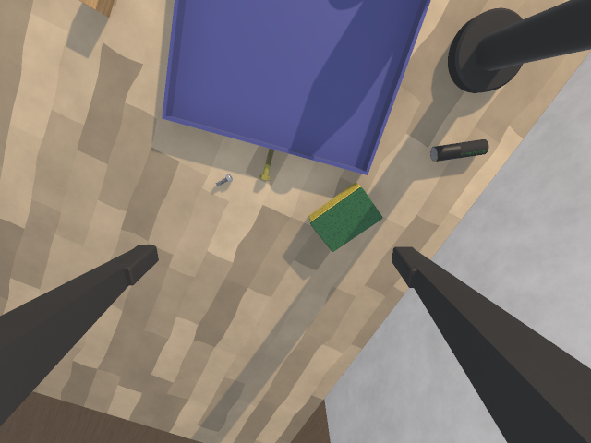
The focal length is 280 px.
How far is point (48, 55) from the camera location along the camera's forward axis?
34.6 cm

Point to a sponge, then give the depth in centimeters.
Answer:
(344, 217), 39.2 centimeters

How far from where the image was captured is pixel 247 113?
0.373 metres

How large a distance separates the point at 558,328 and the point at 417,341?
0.903 ft

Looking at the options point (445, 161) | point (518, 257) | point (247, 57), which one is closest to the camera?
point (247, 57)

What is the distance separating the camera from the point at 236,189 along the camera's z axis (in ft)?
1.347

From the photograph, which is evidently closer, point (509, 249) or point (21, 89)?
point (21, 89)

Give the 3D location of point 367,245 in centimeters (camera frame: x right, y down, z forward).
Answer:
(11.4, 3.9, 44.9)

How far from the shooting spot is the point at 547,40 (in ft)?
0.808

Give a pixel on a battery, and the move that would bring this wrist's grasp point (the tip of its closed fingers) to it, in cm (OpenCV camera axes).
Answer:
[459, 149], offset (23.1, -11.0, 27.0)

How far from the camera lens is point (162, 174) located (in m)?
0.400

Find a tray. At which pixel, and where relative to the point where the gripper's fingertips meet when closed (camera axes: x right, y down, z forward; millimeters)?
[292, 72], offset (4, -203, 247)

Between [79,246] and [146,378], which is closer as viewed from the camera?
[79,246]

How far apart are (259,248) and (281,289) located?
8.2 centimetres

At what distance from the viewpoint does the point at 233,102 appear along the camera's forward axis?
368mm

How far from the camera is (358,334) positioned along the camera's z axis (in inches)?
20.05

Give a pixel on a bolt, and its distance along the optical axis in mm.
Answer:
(267, 166), 391 mm

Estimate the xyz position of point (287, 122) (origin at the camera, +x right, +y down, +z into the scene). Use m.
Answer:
(-0.011, -0.134, 0.378)

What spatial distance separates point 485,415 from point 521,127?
44.1 centimetres

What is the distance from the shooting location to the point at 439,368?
55.4cm

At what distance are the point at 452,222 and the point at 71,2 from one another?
58.0 centimetres
